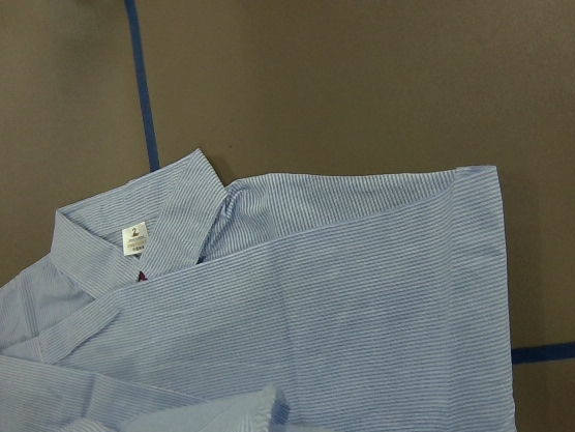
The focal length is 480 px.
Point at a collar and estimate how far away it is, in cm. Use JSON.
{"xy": [184, 194], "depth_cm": 38.4}
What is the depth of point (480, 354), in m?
0.298
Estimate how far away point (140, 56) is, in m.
0.409
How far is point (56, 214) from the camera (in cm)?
43.2
